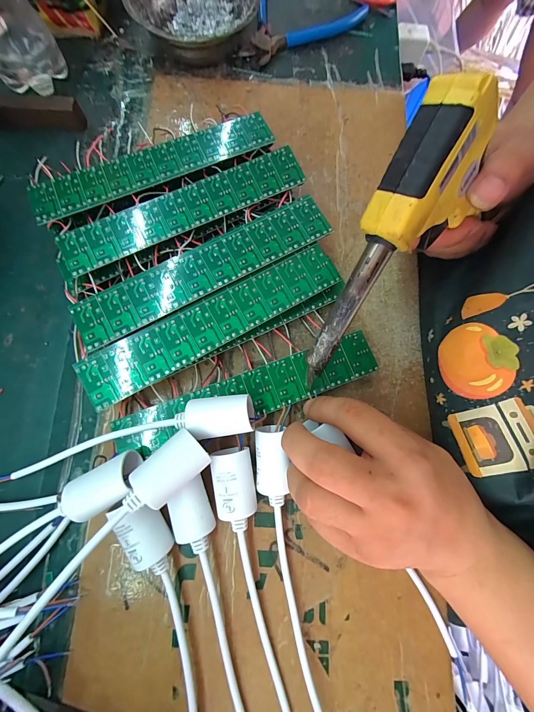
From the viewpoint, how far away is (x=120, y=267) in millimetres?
235

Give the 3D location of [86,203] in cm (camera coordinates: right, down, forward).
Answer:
(-14.4, -12.1, 23.2)

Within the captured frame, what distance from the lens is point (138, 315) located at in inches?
8.30

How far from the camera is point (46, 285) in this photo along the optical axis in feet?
0.82

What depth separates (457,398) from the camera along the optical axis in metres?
0.20

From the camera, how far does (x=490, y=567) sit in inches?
6.59

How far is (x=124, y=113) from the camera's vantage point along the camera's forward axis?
29.2 centimetres

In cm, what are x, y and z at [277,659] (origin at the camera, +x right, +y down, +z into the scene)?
(0.7, 20.6, 19.9)

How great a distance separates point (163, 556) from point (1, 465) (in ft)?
0.47

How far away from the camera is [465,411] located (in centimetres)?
20.0

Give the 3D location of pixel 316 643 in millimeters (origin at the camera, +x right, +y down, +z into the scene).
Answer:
(34, 199, 202)

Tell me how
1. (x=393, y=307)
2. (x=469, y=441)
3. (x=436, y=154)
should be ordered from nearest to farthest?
1. (x=436, y=154)
2. (x=469, y=441)
3. (x=393, y=307)

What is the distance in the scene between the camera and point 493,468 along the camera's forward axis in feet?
0.62

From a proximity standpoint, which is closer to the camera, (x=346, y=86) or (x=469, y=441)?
(x=469, y=441)

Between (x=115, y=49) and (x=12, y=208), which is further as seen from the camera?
(x=115, y=49)

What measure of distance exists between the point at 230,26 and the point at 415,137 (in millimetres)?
313

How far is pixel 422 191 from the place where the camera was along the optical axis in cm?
15.1

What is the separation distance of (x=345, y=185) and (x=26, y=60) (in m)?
0.34

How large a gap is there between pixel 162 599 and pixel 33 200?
1.039ft

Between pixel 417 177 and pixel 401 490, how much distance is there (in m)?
0.16

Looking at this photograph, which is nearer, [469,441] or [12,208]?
[469,441]

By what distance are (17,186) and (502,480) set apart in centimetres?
45.8

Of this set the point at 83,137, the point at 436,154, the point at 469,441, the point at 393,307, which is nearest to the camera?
the point at 436,154
